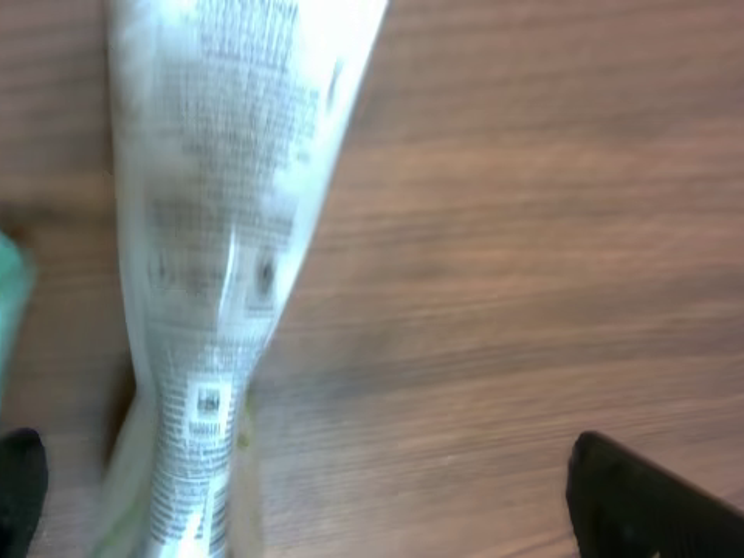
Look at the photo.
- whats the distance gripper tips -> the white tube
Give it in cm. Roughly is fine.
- approx 8 cm
